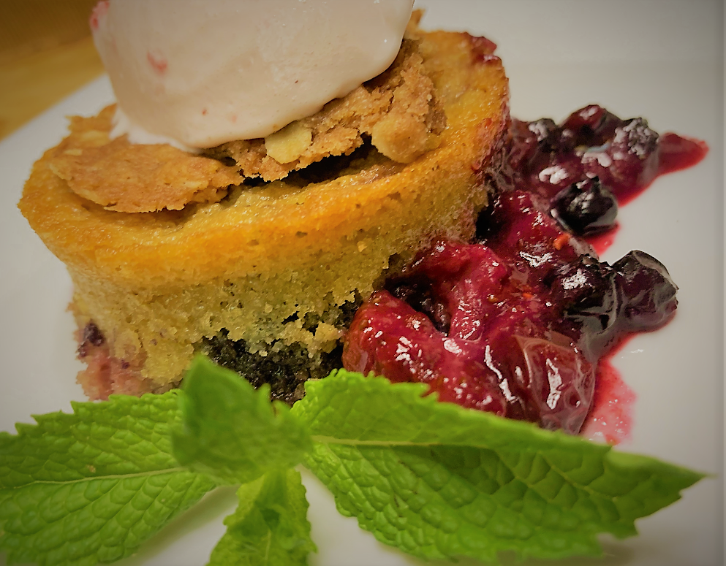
The overall length of the cooked blueberry @ (645, 291) works out to 1.2 cm.
By my estimate, the cake slice is 12.9 cm from the camera.
Of the two, the mint sprig @ (471, 475) and the cooked blueberry @ (645, 291), the farther is the cooked blueberry.
